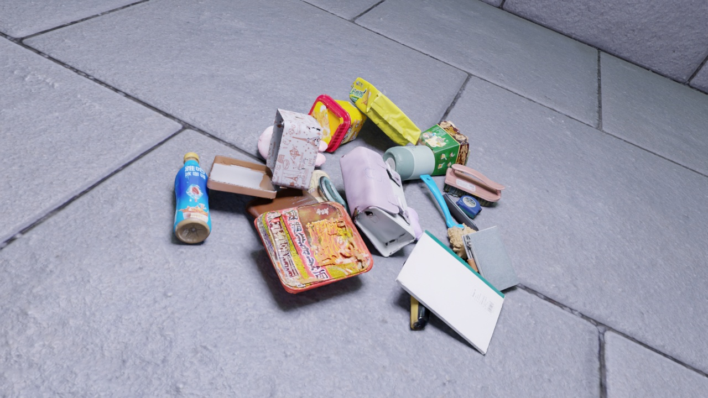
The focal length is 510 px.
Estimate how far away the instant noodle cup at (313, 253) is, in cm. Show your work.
Endpoints: (268, 256), (357, 230)
True size ≈ 16.8 cm
Size in the image = sqrt((357 - 268)^2 + (256 - 230)^2) = 93 px
Distance = focal length * true size / size in the image = 510 * 16.8 / 93 = 92.1 cm
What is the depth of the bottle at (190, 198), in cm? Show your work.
Endpoints: (192, 152), (192, 244)
True size ≈ 17.5 cm
Size in the image = 244 - 152 = 92 px
Distance = focal length * true size / size in the image = 510 * 17.5 / 92 = 97.0 cm
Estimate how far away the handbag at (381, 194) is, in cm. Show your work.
Endpoints: (354, 149), (399, 250)
True size ≈ 22.9 cm
Size in the image = sqrt((399 - 354)^2 + (250 - 149)^2) = 111 px
Distance = focal length * true size / size in the image = 510 * 22.9 / 111 = 105.2 cm
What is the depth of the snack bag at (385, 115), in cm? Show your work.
Endpoints: (352, 84), (416, 143)
True size ≈ 22.6 cm
Size in the image = sqrt((416 - 352)^2 + (143 - 84)^2) = 87 px
Distance = focal length * true size / size in the image = 510 * 22.6 / 87 = 132.5 cm
